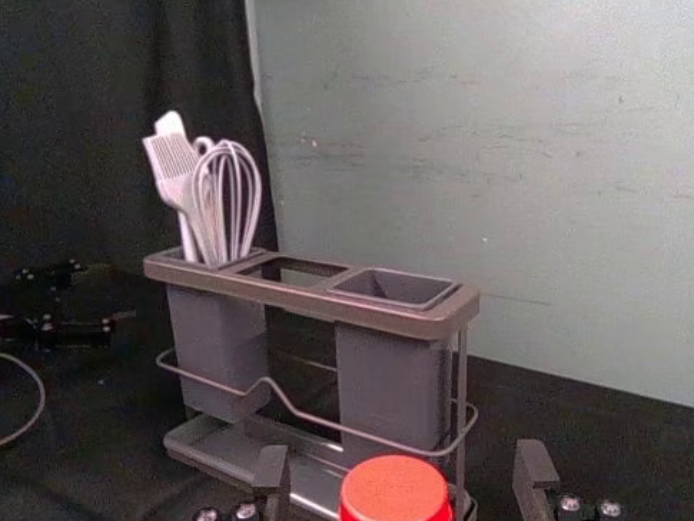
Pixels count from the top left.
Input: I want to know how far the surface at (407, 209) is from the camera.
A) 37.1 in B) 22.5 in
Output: A
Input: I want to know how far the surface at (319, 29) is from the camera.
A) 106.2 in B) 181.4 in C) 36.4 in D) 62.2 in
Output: C
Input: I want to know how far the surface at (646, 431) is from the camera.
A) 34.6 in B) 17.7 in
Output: B
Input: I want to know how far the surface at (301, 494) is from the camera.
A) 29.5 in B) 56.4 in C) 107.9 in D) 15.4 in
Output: D
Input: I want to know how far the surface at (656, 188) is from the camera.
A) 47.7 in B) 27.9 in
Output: B
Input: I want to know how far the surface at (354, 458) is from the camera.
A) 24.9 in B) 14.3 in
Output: B
